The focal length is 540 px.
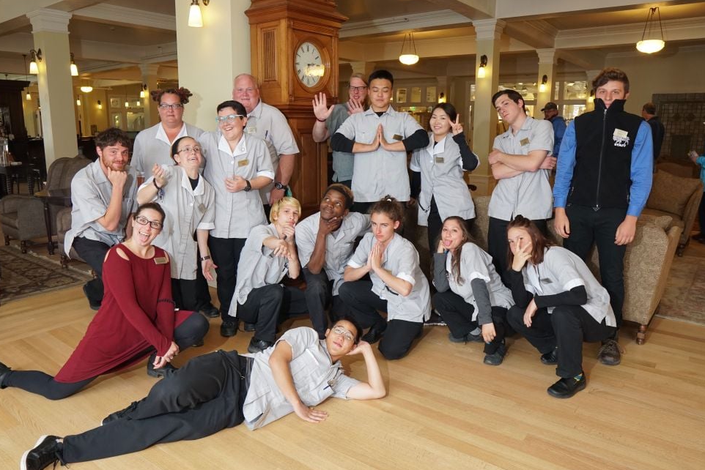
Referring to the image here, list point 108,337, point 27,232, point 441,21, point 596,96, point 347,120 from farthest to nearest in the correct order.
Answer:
point 441,21
point 27,232
point 347,120
point 596,96
point 108,337

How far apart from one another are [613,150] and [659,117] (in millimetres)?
11920

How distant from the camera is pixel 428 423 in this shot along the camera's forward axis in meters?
2.48

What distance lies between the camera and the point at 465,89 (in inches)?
655

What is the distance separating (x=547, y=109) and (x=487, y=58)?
1.53 m

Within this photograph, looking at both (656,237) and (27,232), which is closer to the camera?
(656,237)

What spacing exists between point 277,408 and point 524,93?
625 inches

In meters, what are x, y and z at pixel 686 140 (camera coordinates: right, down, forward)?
(7.80, -2.22, 12.78)

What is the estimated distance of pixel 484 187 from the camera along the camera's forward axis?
29.2ft

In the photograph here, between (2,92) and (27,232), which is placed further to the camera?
(2,92)

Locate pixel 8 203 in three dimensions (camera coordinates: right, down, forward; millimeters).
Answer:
(-3613, -328, 5640)

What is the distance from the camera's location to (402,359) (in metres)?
3.14

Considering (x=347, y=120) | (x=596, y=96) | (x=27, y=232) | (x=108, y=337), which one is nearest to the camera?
(x=108, y=337)

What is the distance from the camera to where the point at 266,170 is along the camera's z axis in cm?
350

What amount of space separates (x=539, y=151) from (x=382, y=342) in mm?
1470

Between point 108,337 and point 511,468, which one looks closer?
point 511,468

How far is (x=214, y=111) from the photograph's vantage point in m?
4.07

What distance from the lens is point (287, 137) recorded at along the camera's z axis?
3.83 m

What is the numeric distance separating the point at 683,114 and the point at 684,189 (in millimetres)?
8677

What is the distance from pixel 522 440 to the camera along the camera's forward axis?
236cm

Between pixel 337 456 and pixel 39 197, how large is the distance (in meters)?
4.51

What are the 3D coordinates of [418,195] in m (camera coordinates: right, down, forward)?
(0.47, -0.28, 3.90)

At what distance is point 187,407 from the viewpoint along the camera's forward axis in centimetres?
225
